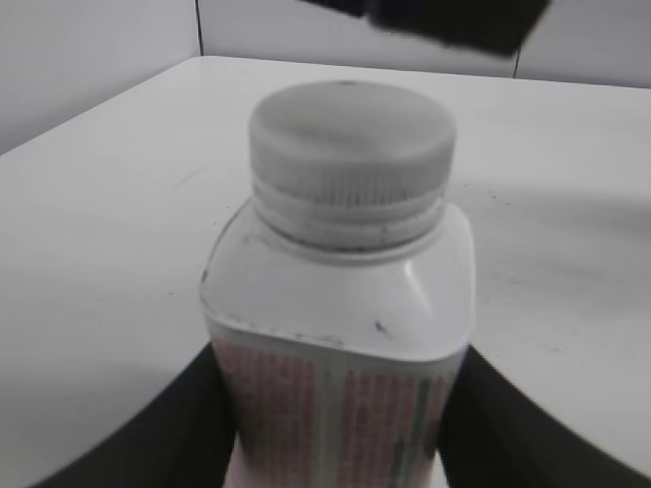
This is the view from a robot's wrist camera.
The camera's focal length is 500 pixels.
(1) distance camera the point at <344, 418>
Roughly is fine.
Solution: 0.10 meters
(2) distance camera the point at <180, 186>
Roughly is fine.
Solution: 0.34 meters
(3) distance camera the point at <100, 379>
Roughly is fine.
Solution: 0.20 meters
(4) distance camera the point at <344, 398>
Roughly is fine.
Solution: 0.09 meters
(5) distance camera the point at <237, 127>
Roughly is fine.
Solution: 0.44 meters
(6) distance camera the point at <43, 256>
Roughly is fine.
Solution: 0.27 meters
